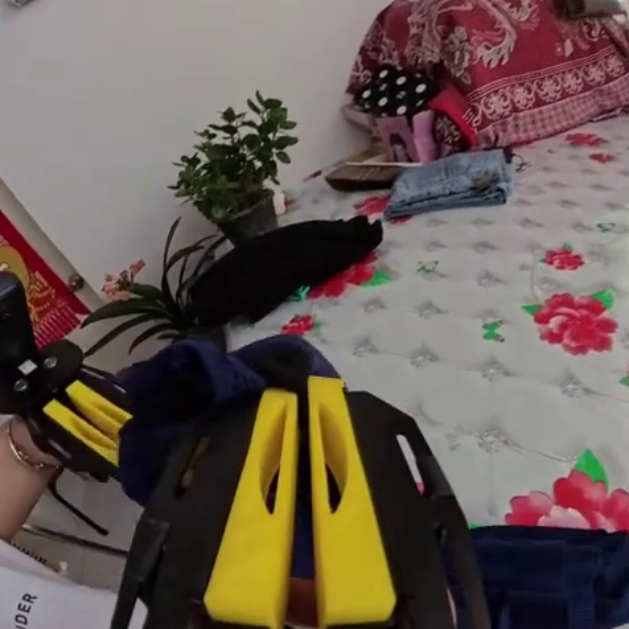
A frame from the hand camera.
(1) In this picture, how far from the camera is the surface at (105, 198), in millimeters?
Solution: 1553 millimeters
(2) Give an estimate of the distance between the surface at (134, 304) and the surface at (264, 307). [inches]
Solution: 35.3 inches
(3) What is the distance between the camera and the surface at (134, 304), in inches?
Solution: 62.6 inches
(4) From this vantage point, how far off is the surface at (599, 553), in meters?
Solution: 0.295 meters
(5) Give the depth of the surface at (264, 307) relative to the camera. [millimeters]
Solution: 1019 millimeters
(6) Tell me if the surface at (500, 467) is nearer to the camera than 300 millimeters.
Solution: no
